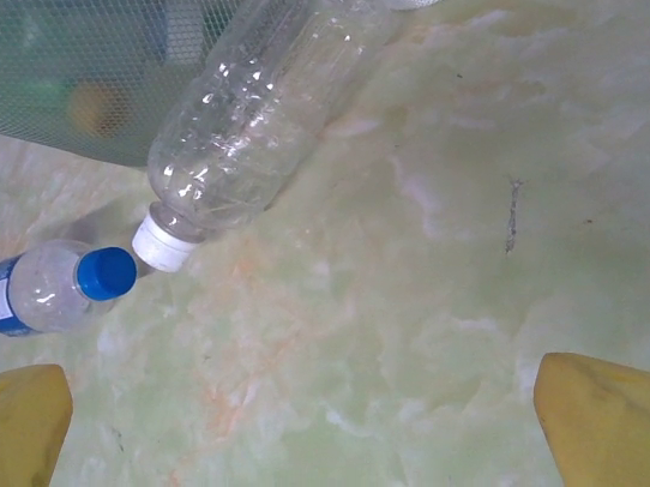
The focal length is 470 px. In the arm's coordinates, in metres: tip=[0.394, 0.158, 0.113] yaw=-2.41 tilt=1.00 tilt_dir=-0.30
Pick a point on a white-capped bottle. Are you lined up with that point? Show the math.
White-capped bottle: at (311, 24)
Where the gripper would land if it went straight down: (474, 379)
Gap right in the image ≈ -0.023 m
Gap up in the image ≈ 0.130 m
Image right, in the arm's axes = (cos(yaw), sin(yaw)) = (cos(-2.41), sin(-2.41)) = (-0.744, -0.668)
Image up, in the arm's axes = (-sin(yaw), cos(yaw)) = (0.668, -0.744)
Move = gap right × image right + gap up × image up = -0.023 × (-0.744, -0.668) + 0.130 × (0.668, -0.744) = (0.104, -0.081) m
New position = tip + move = (0.394, 0.158) + (0.104, -0.081) = (0.498, 0.077) m
Distance to move = √(0.104² + (-0.081)²) = 0.132 m
Lined up (within 0.02 m)? 0.132 ≥ 0.02, so no
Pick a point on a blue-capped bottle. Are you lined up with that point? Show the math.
Blue-capped bottle: at (47, 289)
Where the gripper would land if it went straight down: (474, 379)
Gap right in the image ≈ -0.226 m
Gap up in the image ≈ 0.054 m
Image right, in the arm's axes = (cos(yaw), sin(yaw)) = (cos(-2.41), sin(-2.41)) = (-0.744, -0.668)
Image up, in the arm's axes = (-sin(yaw), cos(yaw)) = (0.668, -0.744)
Move = gap right × image right + gap up × image up = -0.226 × (-0.744, -0.668) + 0.054 × (0.668, -0.744) = (0.204, 0.111) m
New position = tip + move = (0.394, 0.158) + (0.204, 0.111) = (0.598, 0.269) m
Distance to move = √(0.204² + 0.111²) = 0.232 m
Lined up (within 0.02 m)? 0.232 ≥ 0.02, so no
